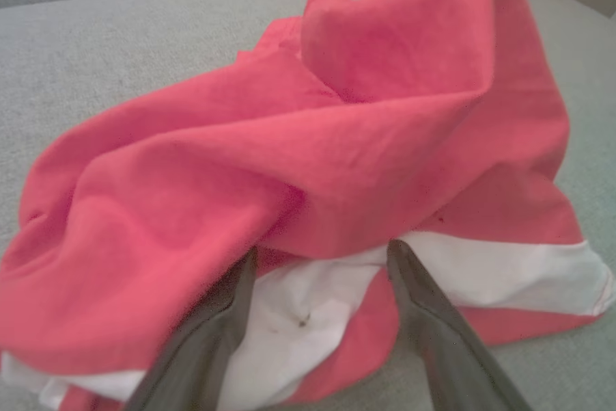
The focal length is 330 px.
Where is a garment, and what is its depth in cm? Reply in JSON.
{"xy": [293, 160], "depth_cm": 7.7}
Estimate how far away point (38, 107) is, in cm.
17.1
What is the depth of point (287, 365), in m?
0.097
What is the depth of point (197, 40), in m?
0.229
